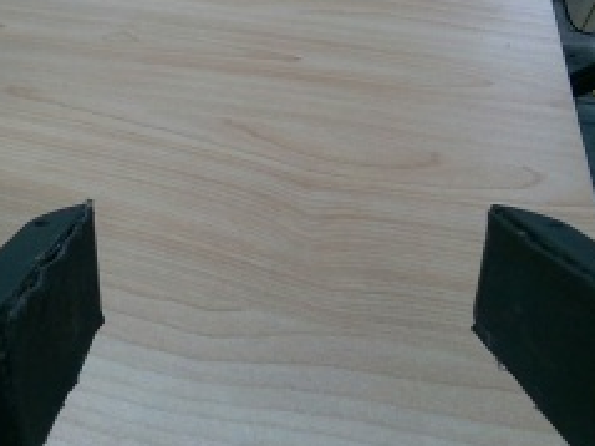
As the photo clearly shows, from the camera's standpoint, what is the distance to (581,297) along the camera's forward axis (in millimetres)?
77

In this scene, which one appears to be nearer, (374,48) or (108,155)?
(108,155)

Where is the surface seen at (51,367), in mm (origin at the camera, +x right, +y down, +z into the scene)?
(-35, 21, 74)

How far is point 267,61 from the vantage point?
0.937 ft

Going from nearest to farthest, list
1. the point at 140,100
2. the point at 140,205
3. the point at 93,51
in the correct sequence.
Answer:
the point at 140,205, the point at 140,100, the point at 93,51

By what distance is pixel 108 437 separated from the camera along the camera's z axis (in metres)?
0.161

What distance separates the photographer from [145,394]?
0.170 meters

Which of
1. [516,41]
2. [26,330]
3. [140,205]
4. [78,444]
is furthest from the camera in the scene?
[516,41]

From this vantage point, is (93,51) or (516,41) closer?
(93,51)

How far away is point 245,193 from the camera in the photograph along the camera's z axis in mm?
226

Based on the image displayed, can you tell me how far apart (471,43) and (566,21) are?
1308 millimetres

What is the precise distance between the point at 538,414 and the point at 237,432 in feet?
0.302

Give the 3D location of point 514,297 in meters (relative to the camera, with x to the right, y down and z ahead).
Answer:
(0.034, 0.012, 0.091)

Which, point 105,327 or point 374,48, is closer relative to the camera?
point 105,327

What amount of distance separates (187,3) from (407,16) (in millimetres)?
131

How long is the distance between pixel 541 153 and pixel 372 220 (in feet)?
0.291

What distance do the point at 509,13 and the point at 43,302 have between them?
327 mm

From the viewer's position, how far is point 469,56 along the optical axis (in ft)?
0.973

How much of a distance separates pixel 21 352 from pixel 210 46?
10.04 inches

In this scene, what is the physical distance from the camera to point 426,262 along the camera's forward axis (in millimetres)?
209

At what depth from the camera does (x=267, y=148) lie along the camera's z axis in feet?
0.799

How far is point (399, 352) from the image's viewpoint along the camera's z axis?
0.185 meters

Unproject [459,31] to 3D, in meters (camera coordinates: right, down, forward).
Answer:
(0.090, -0.108, 0.311)
